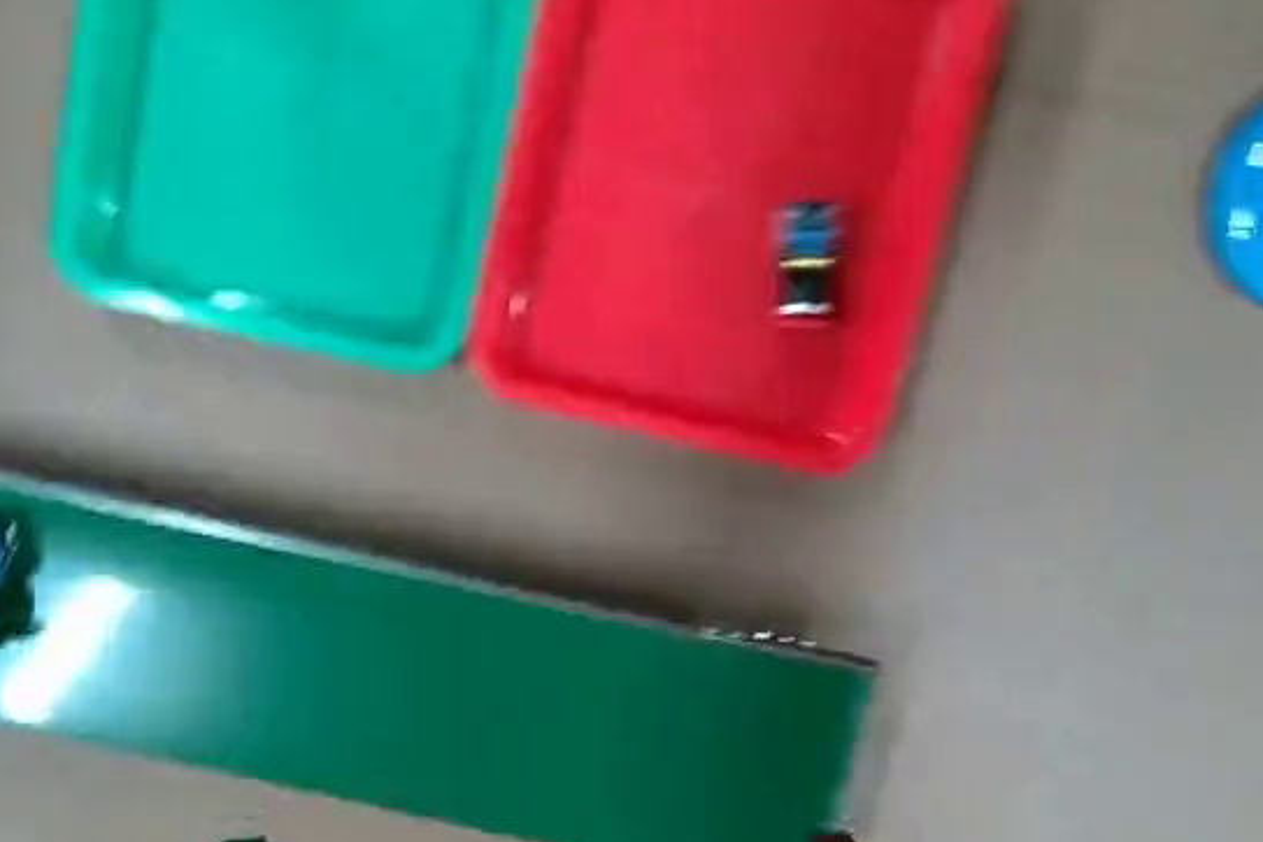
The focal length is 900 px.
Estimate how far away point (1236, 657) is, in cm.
60.6
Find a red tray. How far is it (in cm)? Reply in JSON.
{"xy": [703, 94], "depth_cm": 55.5}
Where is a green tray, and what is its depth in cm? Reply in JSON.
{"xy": [284, 129], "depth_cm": 56.2}
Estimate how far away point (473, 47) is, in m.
0.552
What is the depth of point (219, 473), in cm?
59.9
